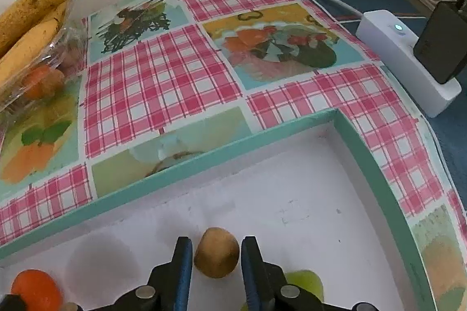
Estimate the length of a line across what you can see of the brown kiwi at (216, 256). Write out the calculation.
Actual size ≈ 2.6 cm
Edges: (206, 276), (229, 231)
Size in pixels = √((229 - 206)² + (276 - 231)²) = 51 px
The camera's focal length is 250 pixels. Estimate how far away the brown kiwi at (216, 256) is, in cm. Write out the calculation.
Depth = focal length × actual size / size in pixels = 250 × 2.6 / 51 = 12.7 cm
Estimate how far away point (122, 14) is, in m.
0.253
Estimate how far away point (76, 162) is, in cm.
17.3
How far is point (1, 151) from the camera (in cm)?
19.9
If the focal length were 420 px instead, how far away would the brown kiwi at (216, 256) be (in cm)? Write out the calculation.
Depth = focal length × actual size / size in pixels = 420 × 2.6 / 51 = 21.4 cm
